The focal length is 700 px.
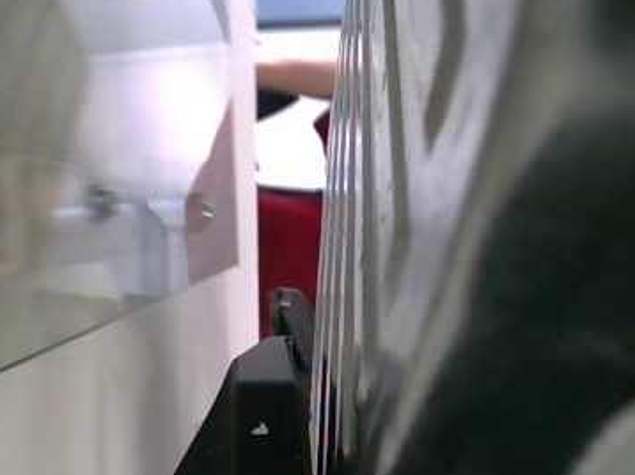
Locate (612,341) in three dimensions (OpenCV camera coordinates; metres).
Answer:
(0.022, 0.008, 0.053)

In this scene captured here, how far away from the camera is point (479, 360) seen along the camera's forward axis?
0.190ft

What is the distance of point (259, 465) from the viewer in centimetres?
6.8

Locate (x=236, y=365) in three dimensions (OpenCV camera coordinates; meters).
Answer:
(-0.010, 0.016, 0.087)

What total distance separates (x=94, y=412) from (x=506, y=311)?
0.178 m

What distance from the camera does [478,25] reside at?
63mm

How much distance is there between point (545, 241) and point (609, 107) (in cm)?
1.0

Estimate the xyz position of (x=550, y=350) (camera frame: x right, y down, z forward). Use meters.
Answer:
(0.018, 0.009, 0.055)

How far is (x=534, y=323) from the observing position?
2.14 inches

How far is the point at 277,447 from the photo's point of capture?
7.1 centimetres

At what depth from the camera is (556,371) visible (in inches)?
2.16

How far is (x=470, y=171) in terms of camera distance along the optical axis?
59mm

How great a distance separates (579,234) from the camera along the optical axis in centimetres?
5.2

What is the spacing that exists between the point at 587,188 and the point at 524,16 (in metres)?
0.014

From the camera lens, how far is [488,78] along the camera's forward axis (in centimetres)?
5.9
